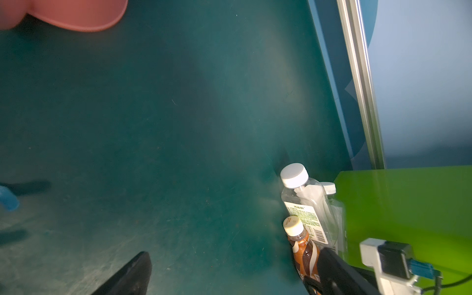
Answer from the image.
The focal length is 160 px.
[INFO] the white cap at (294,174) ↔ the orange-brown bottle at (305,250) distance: 11.9 cm
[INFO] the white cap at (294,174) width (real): 4.0 cm
